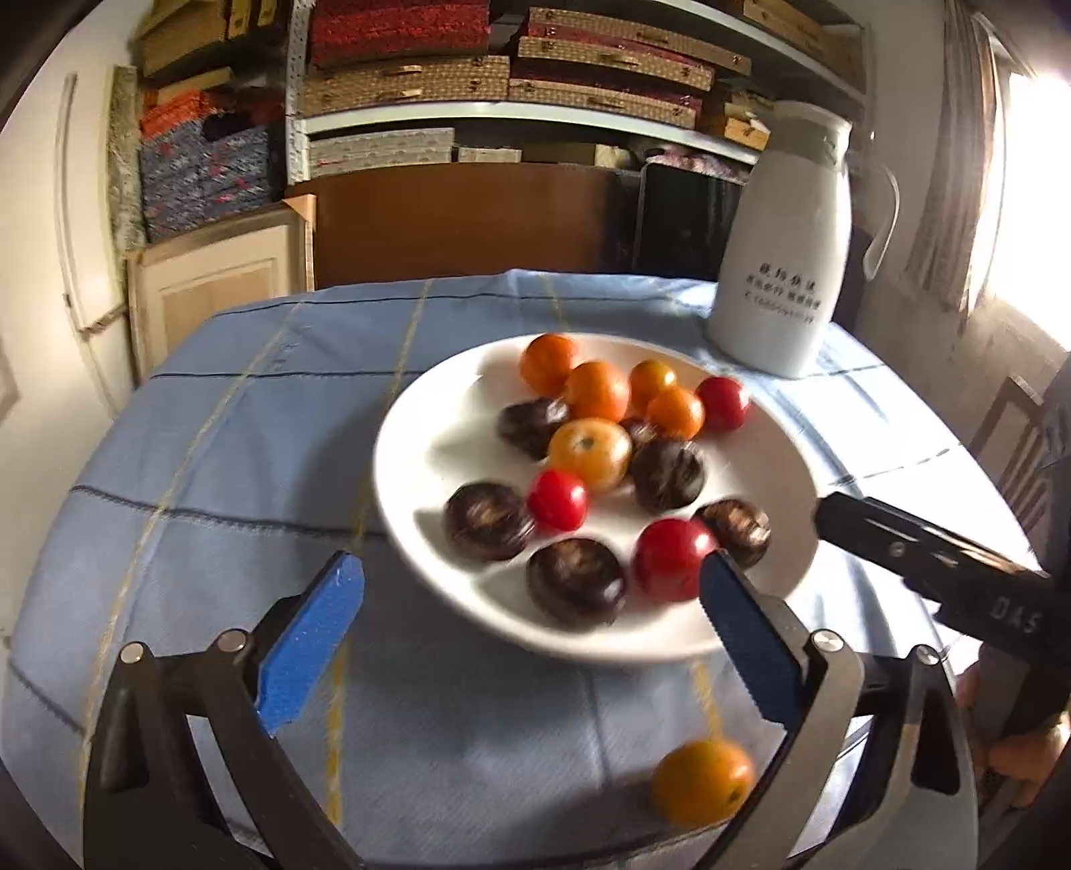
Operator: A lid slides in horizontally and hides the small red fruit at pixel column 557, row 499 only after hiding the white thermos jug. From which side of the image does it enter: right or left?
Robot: right
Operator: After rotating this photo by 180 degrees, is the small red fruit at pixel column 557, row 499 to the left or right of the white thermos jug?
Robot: right
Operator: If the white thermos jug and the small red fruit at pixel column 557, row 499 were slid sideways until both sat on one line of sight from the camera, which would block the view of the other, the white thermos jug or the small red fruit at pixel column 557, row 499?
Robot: the small red fruit
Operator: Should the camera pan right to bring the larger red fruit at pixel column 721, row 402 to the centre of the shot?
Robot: yes
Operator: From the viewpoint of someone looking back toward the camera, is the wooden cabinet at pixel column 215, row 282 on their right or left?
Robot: right
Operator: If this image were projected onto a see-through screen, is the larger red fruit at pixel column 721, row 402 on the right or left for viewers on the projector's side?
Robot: right
